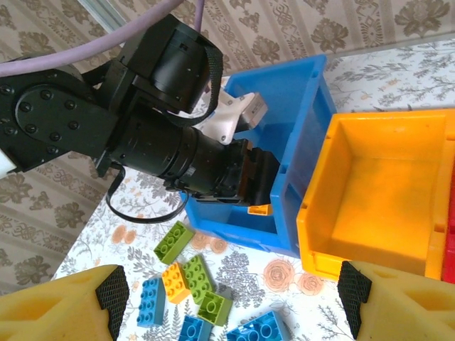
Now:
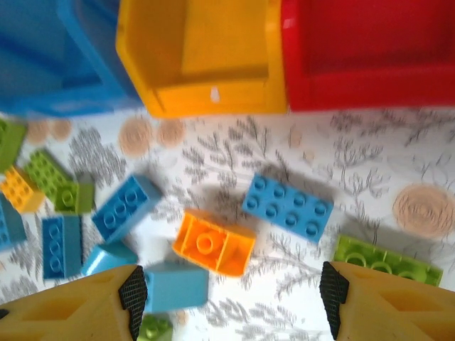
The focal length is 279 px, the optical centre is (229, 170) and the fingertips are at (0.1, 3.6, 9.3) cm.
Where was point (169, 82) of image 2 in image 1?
[322, 246]
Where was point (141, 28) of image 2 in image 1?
[317, 208]
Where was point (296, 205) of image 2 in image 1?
out of view
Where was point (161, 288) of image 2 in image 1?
out of view
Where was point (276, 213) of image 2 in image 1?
out of view
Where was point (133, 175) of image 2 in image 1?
[270, 309]
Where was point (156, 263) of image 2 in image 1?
out of view
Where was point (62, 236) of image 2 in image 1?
[196, 339]
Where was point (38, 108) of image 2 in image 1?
[214, 228]
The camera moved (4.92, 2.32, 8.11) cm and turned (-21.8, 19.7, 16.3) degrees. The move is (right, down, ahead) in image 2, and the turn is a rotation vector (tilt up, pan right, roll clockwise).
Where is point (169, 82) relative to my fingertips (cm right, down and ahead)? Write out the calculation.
In image 1: (322, 246)
Lens distortion: small
With the camera's turn undone = (322, 246) rotated by (21.8, -19.7, -16.3) degrees = (224, 123)
Disparity in x = 224 − 169 = 55 px
Pixels from centre = 224 − 229 = -5 px
Depth = (focal length × move right − pixels from centre × move ahead) ÷ disparity = (279 × 4.92 − (-5) × 8.11) ÷ 55 = (1372.68 − (-40.55)) ÷ 55 = 1413.23 ÷ 55 = 25.7 cm
Right of the camera = (x − centre x) × depth ÷ focal length = (169 − 229) × 25.7 ÷ 279 = -5.5 cm
Down from the camera = (y − centre y) × depth ÷ focal length = (82 − 170) × 25.7 ÷ 279 = -8.1 cm
From the fingertips = (right, down, depth) − fingertips = (-5.5, -8.1, 25.7) − (0.1, 3.6, 9.3) = (-5.6, -11.7, 16.4) cm
Between the fingers? no
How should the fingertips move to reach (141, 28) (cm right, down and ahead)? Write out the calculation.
In image 1: (317, 208)
Lens distortion: small
With the camera's turn undone = (317, 208) rotated by (21.8, -19.7, -16.3) degrees = (211, 89)
Disparity in x = 211 − 141 = 70 px
Pixels from centre = 211 − 229 = -18 px
Depth = (focal length × move right − pixels from centre × move ahead) ÷ disparity = (279 × 4.92 − (-18) × 8.11) ÷ 70 = (1372.68 − (-145.98)) ÷ 70 = 1518.66 ÷ 70 = 21.7 cm
Right of the camera ≈ -6.9 cm
Down from the camera ≈ -11.2 cm
From the fingertips = (right, down, depth) − fingertips = (-6.9, -11.2, 21.7) − (0.1, 3.6, 9.3) = (-7.0, -14.8, 12.4) cm
Between the fingers? no
